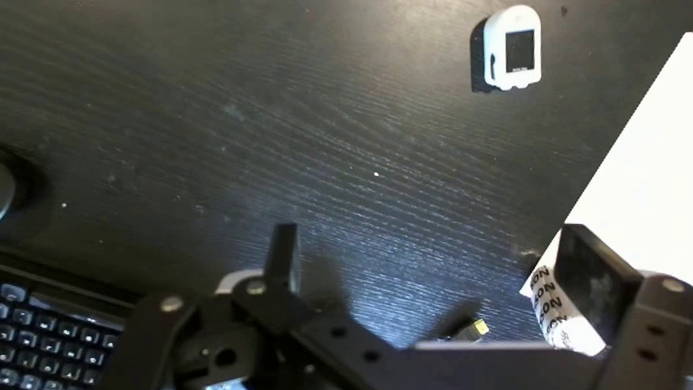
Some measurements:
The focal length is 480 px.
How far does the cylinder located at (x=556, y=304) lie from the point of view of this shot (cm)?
Around 41.7cm
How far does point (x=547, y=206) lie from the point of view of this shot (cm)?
Around 45.8cm
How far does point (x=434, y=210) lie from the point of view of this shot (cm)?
Around 44.9cm
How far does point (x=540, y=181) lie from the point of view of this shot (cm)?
Around 45.1cm
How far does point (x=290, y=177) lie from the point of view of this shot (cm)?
Around 42.8cm
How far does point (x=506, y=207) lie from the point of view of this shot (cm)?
Around 45.5cm
